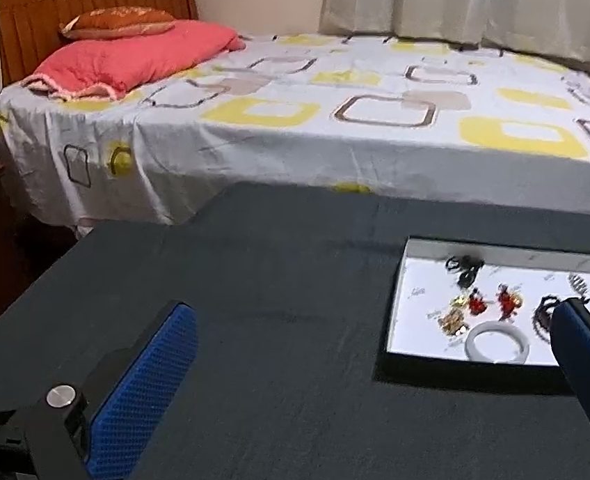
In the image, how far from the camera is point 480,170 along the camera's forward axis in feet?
2.317

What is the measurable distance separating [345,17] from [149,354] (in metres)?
2.139

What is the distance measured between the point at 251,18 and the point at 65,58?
120.6 centimetres

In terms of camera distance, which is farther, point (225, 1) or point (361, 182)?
point (225, 1)

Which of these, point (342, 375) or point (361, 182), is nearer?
point (342, 375)

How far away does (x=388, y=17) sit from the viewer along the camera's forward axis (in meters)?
1.850

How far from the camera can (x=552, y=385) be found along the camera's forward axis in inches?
13.88

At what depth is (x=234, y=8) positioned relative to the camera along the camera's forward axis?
211.7 centimetres

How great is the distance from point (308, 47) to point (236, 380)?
1665mm

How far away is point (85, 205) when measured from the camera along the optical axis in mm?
1060

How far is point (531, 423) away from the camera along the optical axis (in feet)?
1.079

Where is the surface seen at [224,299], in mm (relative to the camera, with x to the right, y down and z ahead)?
(-87, 73, 516)

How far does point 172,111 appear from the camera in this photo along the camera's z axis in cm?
97.4

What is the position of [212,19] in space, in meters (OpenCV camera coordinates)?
(-0.515, -1.223, 2.187)

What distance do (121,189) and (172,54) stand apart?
661mm

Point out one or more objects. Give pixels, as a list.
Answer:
- white bangle (497,342)

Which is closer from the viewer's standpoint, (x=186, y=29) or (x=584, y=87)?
(x=584, y=87)

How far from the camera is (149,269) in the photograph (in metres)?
0.569
